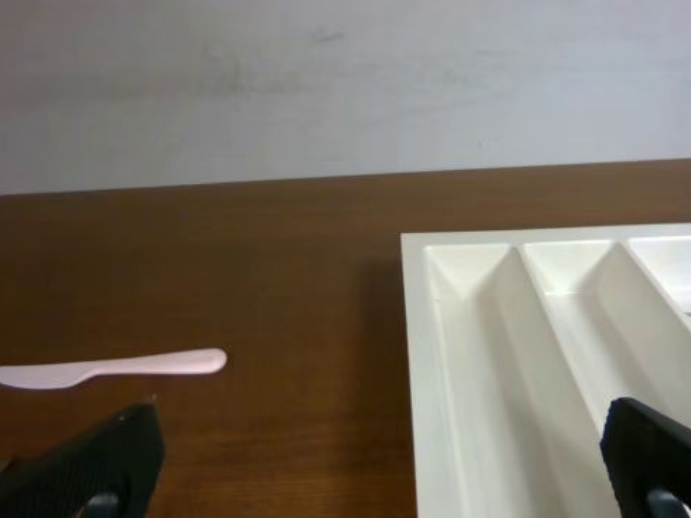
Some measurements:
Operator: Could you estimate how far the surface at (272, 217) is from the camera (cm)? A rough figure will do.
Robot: 54 cm
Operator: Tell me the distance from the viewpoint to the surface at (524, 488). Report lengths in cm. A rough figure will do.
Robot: 25 cm
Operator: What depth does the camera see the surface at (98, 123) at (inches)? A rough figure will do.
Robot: 24 in
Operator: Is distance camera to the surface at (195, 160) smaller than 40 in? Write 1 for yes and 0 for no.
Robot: 1
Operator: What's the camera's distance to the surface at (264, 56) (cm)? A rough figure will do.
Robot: 55 cm
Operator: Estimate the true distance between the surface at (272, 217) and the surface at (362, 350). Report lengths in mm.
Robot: 240 mm
